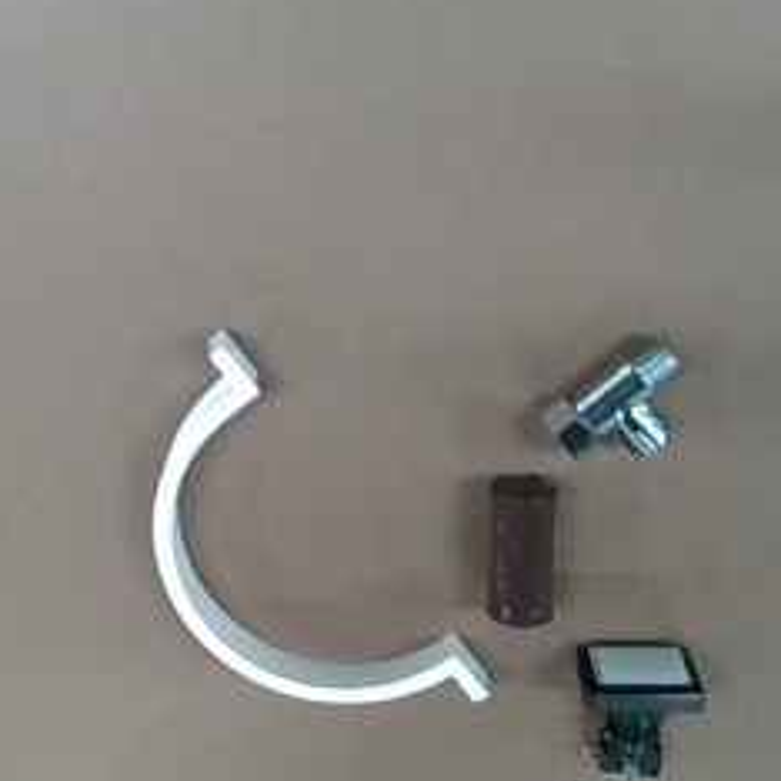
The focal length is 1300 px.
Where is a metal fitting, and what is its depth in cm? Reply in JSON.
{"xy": [615, 405], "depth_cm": 53.1}
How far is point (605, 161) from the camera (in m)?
0.524
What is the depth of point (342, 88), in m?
0.521
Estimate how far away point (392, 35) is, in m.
0.515
